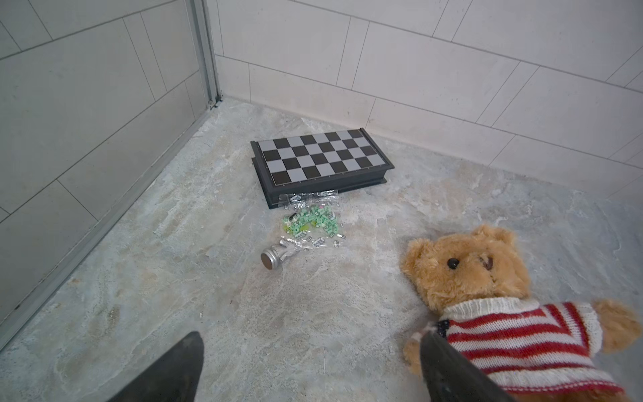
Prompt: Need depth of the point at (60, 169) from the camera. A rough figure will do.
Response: Around 30 centimeters.

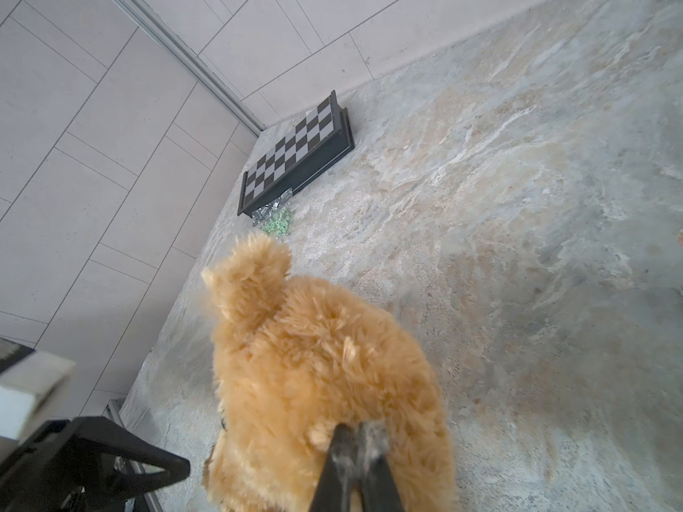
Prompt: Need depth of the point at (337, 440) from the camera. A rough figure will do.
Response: Around 8 centimeters.

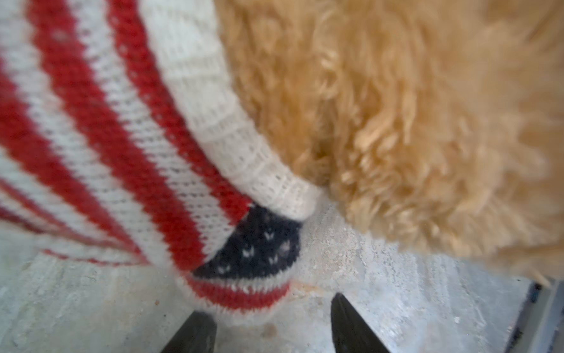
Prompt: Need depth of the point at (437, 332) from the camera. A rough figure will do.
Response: Around 18 centimeters.

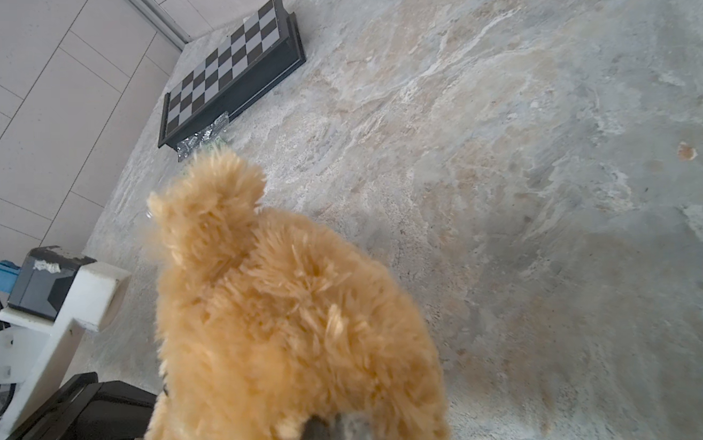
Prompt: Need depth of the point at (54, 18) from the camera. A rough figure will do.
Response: Around 62 centimeters.

